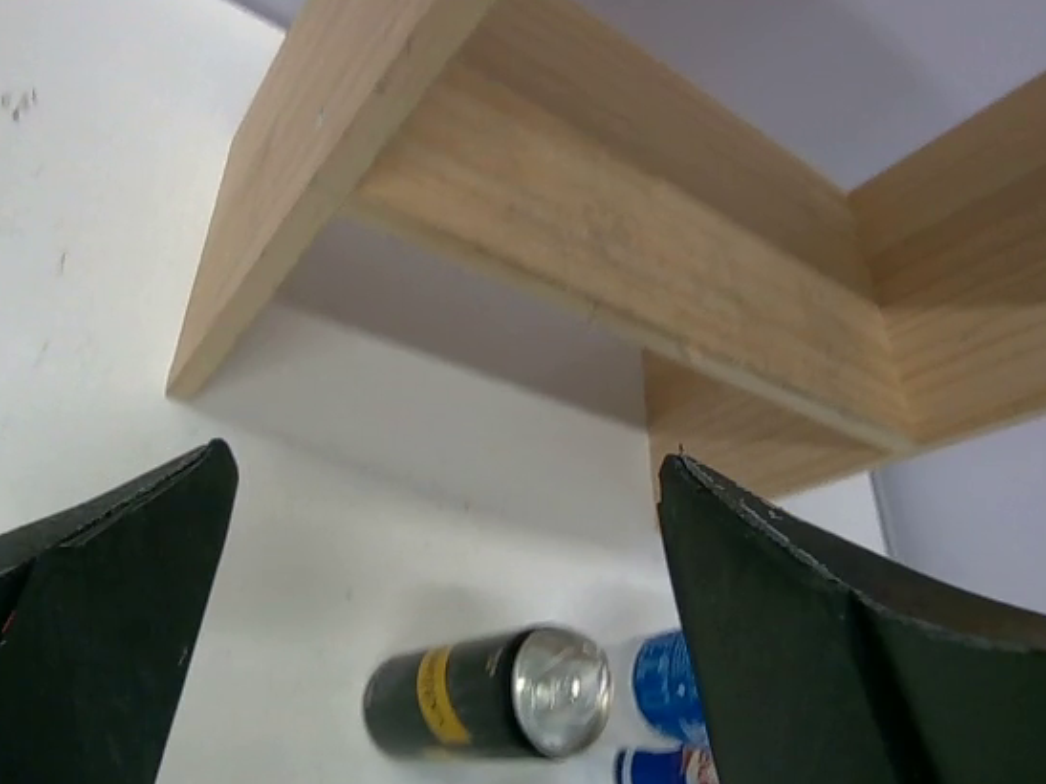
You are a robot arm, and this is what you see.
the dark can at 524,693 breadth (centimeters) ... 5.1
